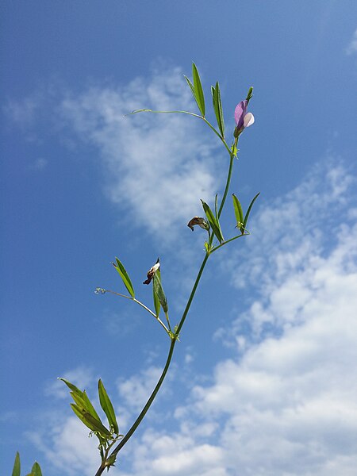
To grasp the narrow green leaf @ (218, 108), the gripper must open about 0.4 cm.
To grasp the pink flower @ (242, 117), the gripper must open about 1.0 cm.
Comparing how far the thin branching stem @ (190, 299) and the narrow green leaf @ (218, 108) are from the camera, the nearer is the thin branching stem.
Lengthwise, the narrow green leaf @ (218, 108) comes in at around 2.7 cm.
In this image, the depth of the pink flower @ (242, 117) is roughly 35.0 cm.
